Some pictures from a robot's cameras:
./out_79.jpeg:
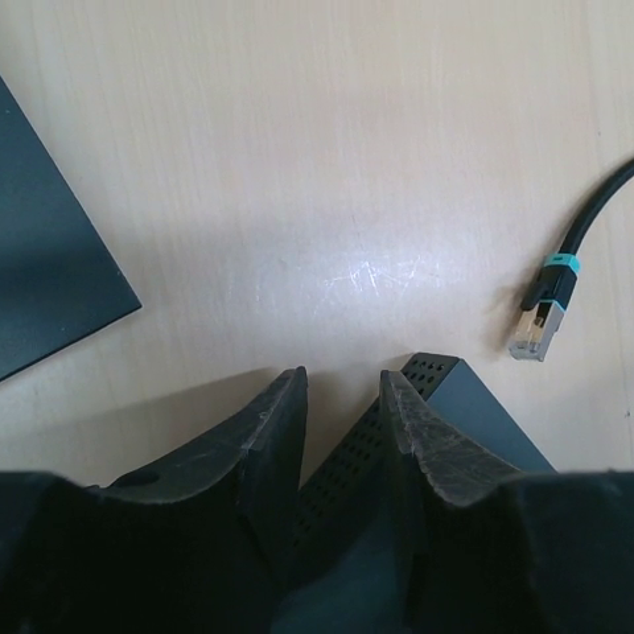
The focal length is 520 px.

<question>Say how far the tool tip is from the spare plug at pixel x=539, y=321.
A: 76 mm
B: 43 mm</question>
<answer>A</answer>
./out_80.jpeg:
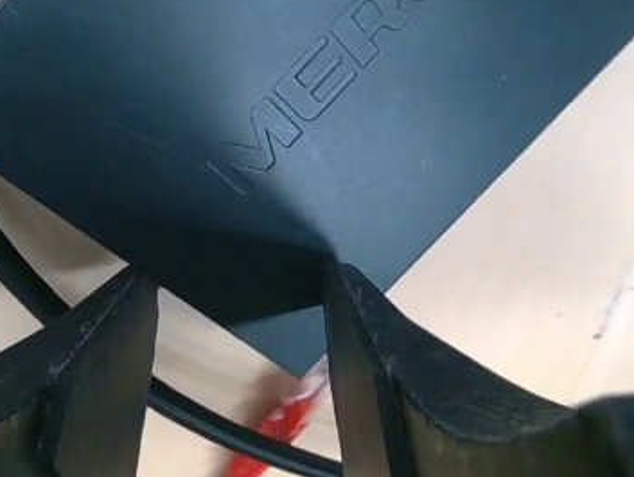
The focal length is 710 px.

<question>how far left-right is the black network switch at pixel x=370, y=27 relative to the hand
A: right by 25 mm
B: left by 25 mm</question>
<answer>A</answer>
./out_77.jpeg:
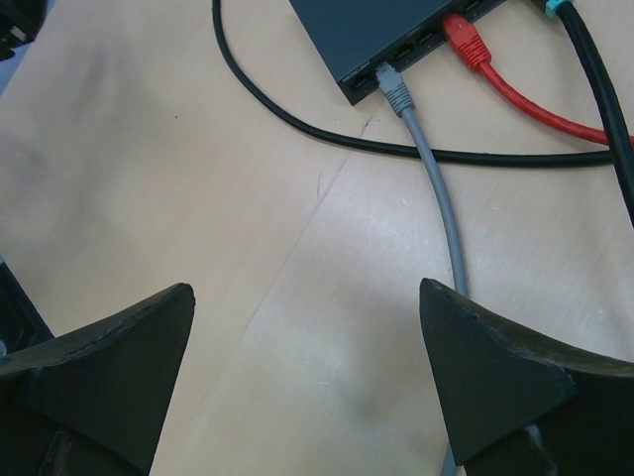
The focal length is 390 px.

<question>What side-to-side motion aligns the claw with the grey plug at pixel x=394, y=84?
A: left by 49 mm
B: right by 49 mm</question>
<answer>B</answer>
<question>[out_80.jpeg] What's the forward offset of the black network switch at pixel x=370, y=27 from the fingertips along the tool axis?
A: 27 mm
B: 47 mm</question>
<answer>A</answer>
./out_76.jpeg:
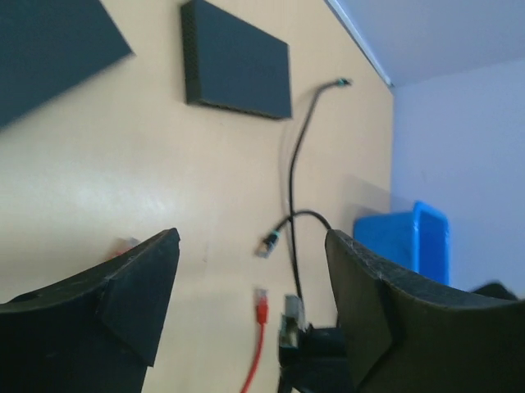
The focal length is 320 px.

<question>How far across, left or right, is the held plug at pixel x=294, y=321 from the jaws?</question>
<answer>right by 19 mm</answer>
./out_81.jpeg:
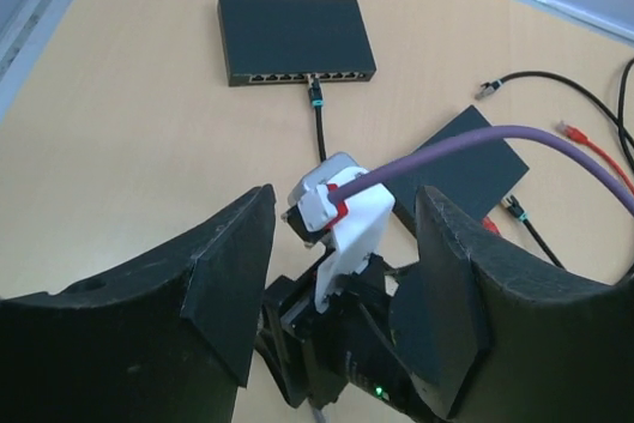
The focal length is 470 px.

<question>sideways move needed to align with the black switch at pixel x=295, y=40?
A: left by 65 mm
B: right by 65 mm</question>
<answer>A</answer>
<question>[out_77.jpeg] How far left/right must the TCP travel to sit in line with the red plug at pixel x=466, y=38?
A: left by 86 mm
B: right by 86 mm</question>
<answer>B</answer>
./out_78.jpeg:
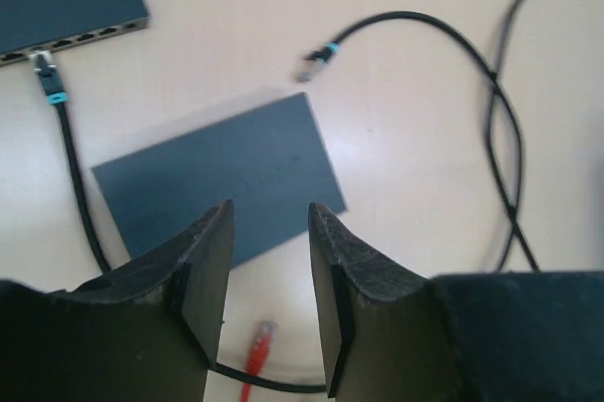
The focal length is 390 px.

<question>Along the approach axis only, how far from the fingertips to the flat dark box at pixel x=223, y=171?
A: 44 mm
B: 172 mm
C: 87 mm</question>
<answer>C</answer>
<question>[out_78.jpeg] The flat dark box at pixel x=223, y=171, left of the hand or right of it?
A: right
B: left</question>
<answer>B</answer>
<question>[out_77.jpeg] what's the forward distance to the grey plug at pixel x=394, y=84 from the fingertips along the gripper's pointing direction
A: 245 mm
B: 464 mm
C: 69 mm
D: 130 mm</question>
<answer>D</answer>
